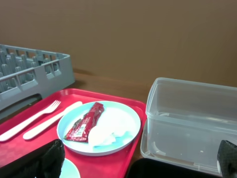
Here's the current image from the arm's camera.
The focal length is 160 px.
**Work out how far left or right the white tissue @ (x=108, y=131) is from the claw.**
Left 7.3 cm

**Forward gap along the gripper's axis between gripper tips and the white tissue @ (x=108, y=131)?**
20.7 cm

